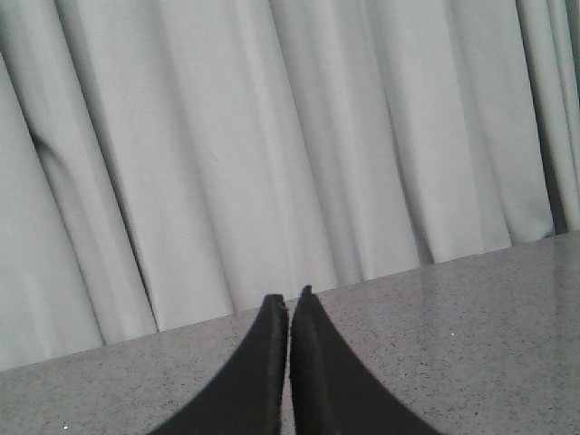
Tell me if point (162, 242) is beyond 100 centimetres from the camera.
no
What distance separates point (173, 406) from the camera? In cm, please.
44.6
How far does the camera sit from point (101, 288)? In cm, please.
60.7
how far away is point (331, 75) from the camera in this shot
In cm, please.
62.4
